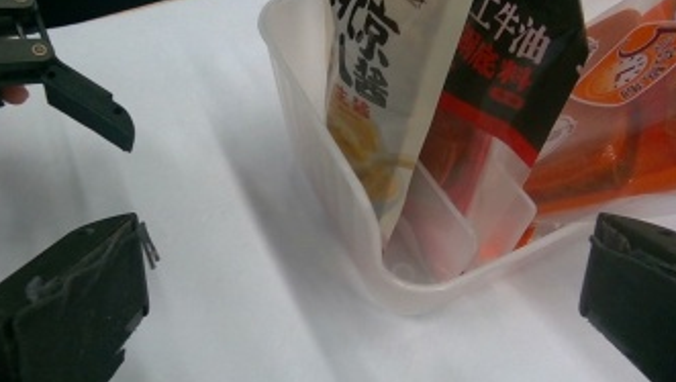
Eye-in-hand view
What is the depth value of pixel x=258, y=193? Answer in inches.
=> 9.9
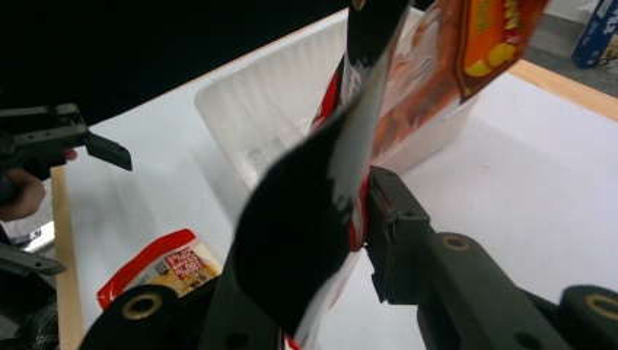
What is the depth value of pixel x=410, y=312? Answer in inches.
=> 9.0
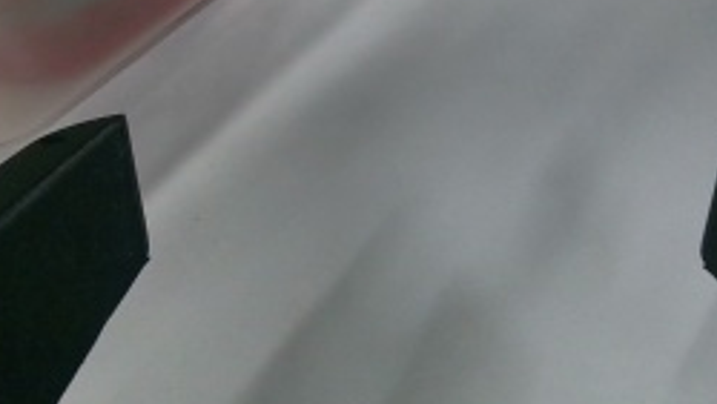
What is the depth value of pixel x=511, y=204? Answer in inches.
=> 5.8
